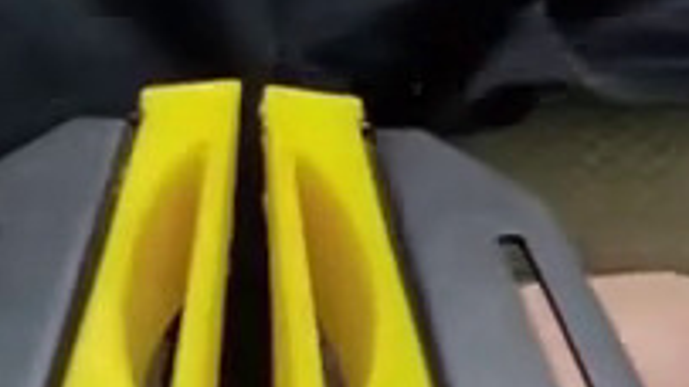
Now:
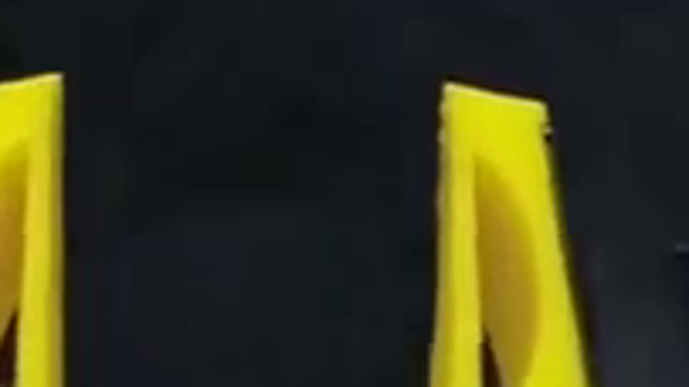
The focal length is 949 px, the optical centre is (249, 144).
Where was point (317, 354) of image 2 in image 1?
out of view
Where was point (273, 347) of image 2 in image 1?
out of view
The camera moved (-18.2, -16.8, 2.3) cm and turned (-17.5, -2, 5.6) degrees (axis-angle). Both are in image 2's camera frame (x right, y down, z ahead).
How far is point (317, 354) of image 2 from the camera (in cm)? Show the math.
Same point in image 1: out of view, so can't triangulate
Depth by eye ≈ 23.3 cm
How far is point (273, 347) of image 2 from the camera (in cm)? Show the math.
Same point in image 1: out of view, so can't triangulate
Depth by eye ≈ 23.0 cm
